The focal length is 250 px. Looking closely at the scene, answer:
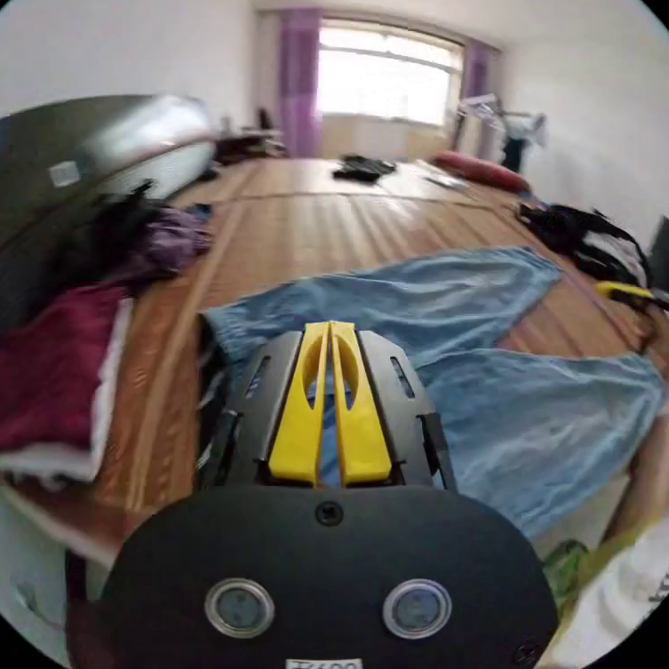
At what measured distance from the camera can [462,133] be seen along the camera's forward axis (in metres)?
3.280

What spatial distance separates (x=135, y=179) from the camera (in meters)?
1.039

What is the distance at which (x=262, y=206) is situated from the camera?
1.176 metres

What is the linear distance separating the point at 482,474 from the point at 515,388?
0.231 meters

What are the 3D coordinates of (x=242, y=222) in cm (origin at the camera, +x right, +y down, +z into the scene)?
(-42.2, -50.9, 103.1)

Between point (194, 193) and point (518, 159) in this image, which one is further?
point (518, 159)

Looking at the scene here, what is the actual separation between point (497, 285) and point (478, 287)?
0.102 meters

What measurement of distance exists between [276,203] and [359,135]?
452.4 centimetres

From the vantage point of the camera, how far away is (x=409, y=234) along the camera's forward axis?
102.5 cm

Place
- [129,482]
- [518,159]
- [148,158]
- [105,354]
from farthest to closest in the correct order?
[518,159] → [148,158] → [105,354] → [129,482]

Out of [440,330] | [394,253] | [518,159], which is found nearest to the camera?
[440,330]

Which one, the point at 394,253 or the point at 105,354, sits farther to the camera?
the point at 394,253

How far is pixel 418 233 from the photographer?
1.043 meters

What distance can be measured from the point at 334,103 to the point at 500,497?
19.375 ft

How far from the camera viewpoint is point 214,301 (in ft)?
2.183

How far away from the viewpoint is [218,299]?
26.34 inches

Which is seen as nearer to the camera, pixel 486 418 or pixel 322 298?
pixel 486 418

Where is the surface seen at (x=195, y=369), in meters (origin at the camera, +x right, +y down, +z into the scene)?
(-0.312, 0.080, 0.508)

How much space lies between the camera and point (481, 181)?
1814 mm

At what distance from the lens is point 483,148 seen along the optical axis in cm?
333.0

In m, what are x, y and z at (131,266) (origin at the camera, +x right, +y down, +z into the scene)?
(-0.694, -0.225, 0.671)

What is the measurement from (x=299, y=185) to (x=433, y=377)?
1.478 m

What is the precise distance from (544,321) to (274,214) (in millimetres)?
1228
